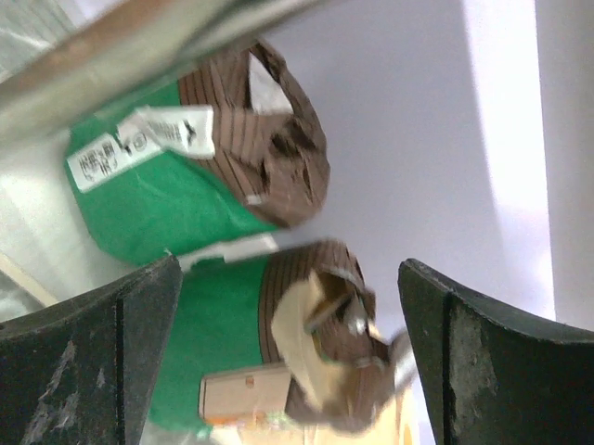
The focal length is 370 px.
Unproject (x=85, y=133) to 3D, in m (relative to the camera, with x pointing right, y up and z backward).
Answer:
(-0.118, 0.047, -0.196)

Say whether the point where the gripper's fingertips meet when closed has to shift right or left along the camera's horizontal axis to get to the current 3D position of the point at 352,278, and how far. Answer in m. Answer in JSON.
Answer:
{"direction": "right", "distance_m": 0.030}

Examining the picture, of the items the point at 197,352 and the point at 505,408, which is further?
the point at 197,352

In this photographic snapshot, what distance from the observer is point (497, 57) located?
0.954ft

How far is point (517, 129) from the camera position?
326 millimetres

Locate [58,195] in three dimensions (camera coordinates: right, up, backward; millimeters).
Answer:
(-139, 14, -204)

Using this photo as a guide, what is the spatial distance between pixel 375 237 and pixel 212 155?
322 millimetres

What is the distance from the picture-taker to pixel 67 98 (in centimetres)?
12.1

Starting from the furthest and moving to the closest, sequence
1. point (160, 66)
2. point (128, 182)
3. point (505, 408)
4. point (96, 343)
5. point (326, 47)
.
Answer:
point (326, 47) > point (128, 182) > point (160, 66) > point (96, 343) > point (505, 408)

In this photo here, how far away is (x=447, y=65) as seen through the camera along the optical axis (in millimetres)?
302

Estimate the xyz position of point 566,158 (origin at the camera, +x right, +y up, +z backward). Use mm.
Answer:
(243, 57, -334)

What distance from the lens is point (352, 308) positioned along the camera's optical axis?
0.211m

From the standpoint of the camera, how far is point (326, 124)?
36.0 centimetres

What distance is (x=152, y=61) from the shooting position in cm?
10.9

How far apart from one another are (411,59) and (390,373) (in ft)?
0.807

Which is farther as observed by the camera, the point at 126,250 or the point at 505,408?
the point at 126,250

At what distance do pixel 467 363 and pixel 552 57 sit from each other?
0.298 metres

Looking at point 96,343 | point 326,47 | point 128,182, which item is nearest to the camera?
point 96,343

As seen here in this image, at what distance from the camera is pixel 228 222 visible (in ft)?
0.634

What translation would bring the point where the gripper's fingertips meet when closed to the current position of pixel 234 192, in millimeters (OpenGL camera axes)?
(-29, 30, -19)

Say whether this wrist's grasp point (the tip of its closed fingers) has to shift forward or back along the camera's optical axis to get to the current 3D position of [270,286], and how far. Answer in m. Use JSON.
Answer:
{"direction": "forward", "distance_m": 0.065}

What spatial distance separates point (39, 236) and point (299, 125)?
153mm

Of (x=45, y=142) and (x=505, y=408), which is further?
(x=45, y=142)

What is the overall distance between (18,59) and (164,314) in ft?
0.830

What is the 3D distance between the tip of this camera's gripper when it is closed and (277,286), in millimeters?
67

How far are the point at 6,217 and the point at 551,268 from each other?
503mm

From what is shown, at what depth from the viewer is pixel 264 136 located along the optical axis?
16.5 cm
